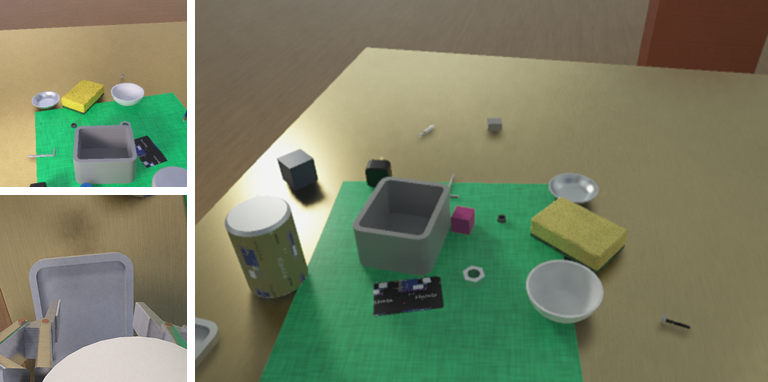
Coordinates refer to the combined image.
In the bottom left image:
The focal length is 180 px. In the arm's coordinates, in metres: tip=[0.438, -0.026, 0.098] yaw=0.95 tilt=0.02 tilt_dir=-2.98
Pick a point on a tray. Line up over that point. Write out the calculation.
Tray: pixel (85, 298)
Spot straight below the gripper: (92, 293)
Error right in the image ≈ -0.008 m
Error up in the image ≈ -0.006 m
Image right, in the arm's axes = (cos(yaw), sin(yaw)) = (cos(0.95), sin(0.95)) = (0.582, 0.813)
Image up, in the arm's axes = (-sin(yaw), cos(yaw)) = (-0.813, 0.582)
Move = error right × image right + error up × image up = -0.008 × (0.582, 0.813) + (-0.006) × (-0.813, 0.582) = (0.000, -0.010) m
New position = tip + move = (0.438, -0.026) + (0.000, -0.010) = (0.438, -0.036) m
Length of the move = √(0.000² + (-0.010)²) = 0.010 m
Lined up before moving (within 0.02 m)? 0.010 < 0.02, so yes
